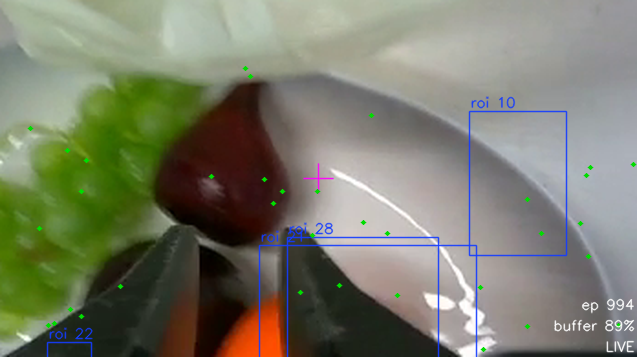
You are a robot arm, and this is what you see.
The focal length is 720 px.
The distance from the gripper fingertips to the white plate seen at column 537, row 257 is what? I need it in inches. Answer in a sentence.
It measures 5.9 inches.
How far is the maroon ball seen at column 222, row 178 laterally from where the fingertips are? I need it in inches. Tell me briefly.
About 0.2 inches left.
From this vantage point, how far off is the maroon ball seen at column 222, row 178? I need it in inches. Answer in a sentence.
The depth is 10.0 inches.
